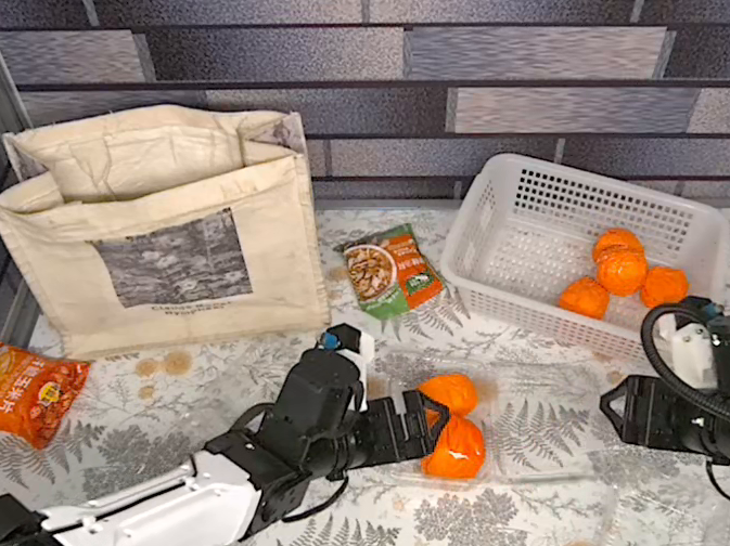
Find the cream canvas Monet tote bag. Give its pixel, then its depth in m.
(136, 228), 0.872 m
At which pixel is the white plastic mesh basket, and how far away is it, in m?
(523, 232), 1.193 m
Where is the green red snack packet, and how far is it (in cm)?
(389, 272), 112.5 cm
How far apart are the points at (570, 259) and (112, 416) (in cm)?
67.5
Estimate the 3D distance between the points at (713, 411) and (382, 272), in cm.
60.7
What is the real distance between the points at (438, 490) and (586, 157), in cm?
58.4
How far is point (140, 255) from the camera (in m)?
0.930
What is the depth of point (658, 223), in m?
1.125
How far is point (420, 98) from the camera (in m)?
1.133
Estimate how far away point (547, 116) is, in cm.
116.1
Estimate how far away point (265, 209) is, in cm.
93.2
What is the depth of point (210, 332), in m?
1.075
